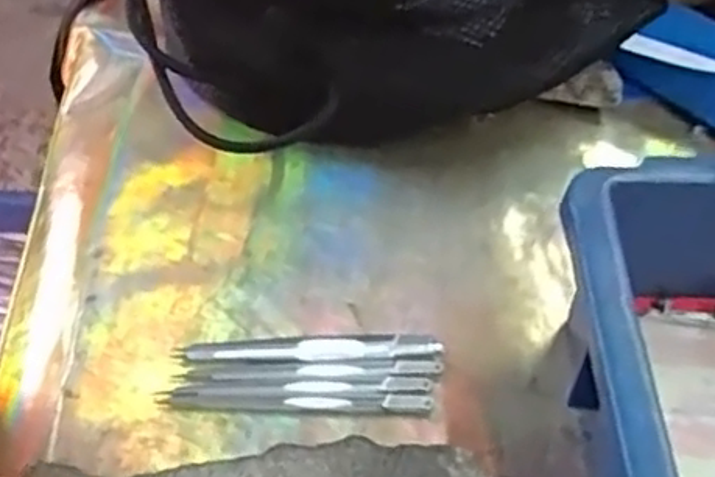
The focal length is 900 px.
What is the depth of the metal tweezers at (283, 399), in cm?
35.9
